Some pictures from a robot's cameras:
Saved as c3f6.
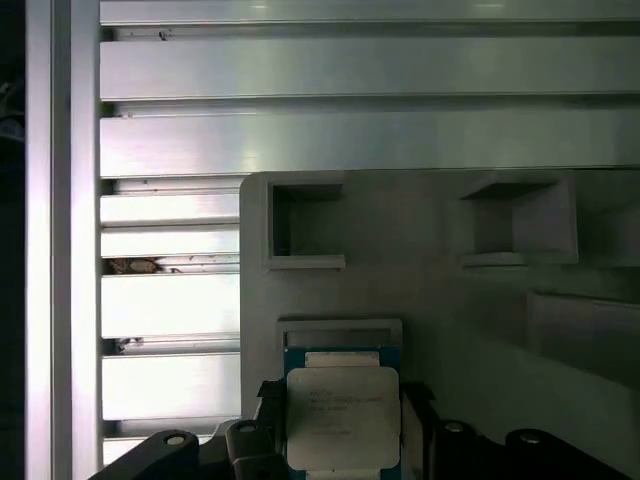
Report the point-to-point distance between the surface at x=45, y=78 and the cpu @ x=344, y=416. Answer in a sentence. Between the surface at x=45, y=78 and the cpu @ x=344, y=416, the distance is 21.5 cm.
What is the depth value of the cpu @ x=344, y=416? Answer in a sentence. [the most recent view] As far as I can tell, the cpu @ x=344, y=416 is 14.3 cm from the camera.
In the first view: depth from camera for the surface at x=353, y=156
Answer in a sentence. Seen from the camera, the surface at x=353, y=156 lies at a depth of 20.0 cm.
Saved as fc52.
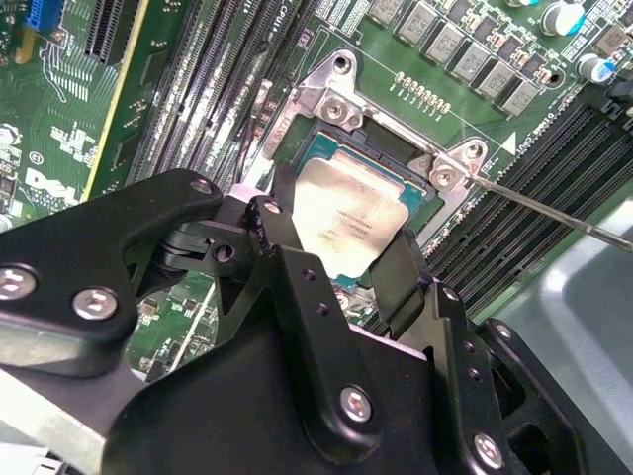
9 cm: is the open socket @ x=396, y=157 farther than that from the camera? yes
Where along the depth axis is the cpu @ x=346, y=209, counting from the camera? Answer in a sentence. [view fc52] The camera is separated from the cpu @ x=346, y=209 by 14.4 cm.
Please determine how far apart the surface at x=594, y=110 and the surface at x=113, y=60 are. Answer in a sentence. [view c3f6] The straight-line distance between the surface at x=594, y=110 and the surface at x=113, y=60 is 25.1 cm.
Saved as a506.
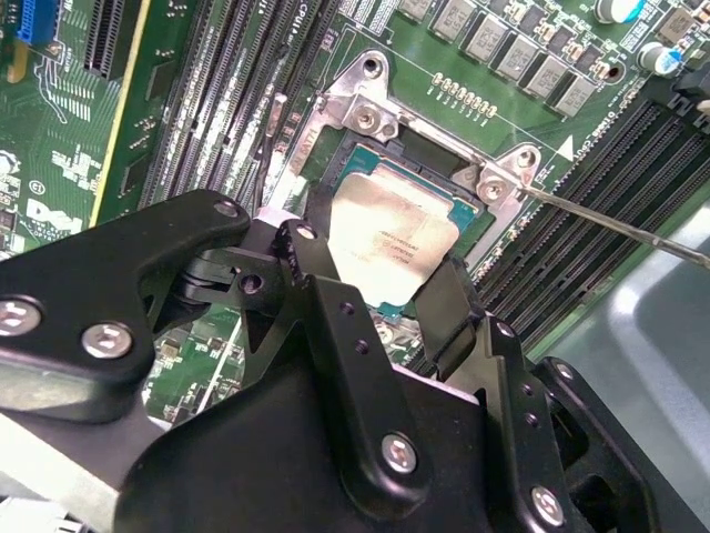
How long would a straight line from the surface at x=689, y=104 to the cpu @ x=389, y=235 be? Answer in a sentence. The estimated distance from the cpu @ x=389, y=235 to the surface at x=689, y=104 is 9.1 cm.
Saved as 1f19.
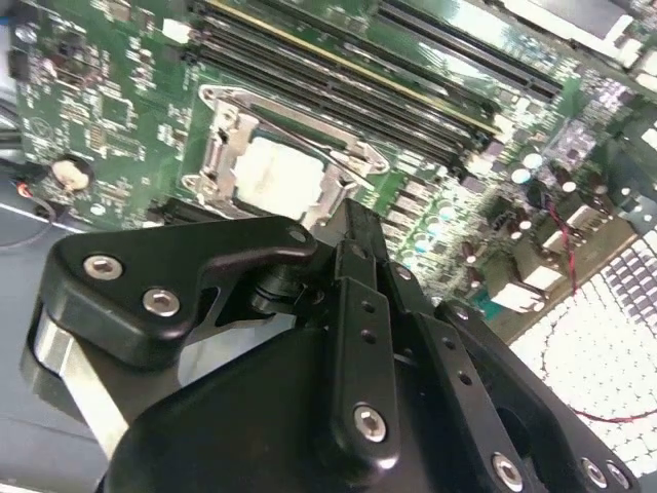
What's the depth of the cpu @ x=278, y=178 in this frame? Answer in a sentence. From the lens, the cpu @ x=278, y=178 is about 22.3 cm away.
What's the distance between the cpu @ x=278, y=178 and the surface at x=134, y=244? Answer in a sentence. Measured point to point, the cpu @ x=278, y=178 and the surface at x=134, y=244 are 14.8 cm apart.
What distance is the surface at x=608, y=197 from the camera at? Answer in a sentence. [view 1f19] The camera is separated from the surface at x=608, y=197 by 21.1 cm.
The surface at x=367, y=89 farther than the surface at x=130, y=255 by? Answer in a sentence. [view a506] The surface at x=367, y=89 is farther from the camera than the surface at x=130, y=255 by 5.3 cm.
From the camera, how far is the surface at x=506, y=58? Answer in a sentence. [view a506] The depth of the surface at x=506, y=58 is 12.0 cm.
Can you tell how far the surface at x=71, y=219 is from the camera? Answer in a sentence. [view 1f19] The camera depth at the surface at x=71, y=219 is 26.7 cm.
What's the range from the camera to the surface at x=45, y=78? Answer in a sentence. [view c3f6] The distance between the camera and the surface at x=45, y=78 comes out to 19.8 cm.
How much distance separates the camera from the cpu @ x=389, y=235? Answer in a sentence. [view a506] The camera depth at the cpu @ x=389, y=235 is 14.9 cm.
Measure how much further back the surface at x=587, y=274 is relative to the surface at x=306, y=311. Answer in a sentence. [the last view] The depth gap between the surface at x=306, y=311 and the farther surface at x=587, y=274 is 9.8 cm.
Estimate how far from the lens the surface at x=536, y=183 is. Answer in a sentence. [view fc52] The distance from the camera to the surface at x=536, y=183 is 14.8 cm.
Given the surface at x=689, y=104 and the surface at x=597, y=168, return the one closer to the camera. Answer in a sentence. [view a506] Of the surface at x=689, y=104 and the surface at x=597, y=168, the one in front from the camera's view is the surface at x=689, y=104.
